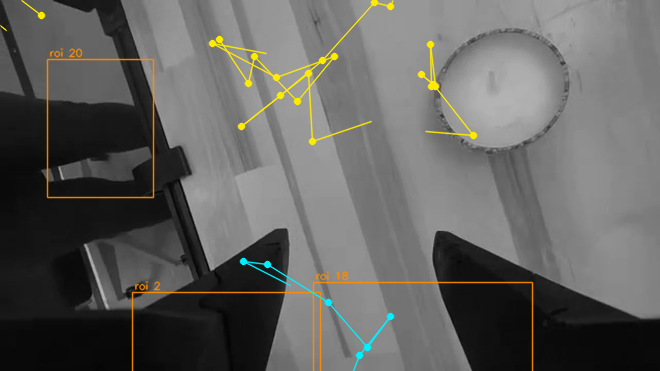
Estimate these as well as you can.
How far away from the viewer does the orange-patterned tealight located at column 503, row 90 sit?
Approximately 0.171 m.
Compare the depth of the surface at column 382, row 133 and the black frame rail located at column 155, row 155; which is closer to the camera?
Should be the surface at column 382, row 133.
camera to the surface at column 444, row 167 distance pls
Looks like 0.211 m.
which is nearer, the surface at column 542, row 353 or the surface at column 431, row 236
The surface at column 542, row 353 is nearer the lens.
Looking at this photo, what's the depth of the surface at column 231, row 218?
About 0.273 m from the camera.
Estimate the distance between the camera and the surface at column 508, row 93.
Depth: 0.170 m.
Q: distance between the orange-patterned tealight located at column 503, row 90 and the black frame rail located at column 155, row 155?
Roughly 0.267 m in a straight line.
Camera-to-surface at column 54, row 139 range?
0.628 m.
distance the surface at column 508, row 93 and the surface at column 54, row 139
That's roughly 0.765 m.
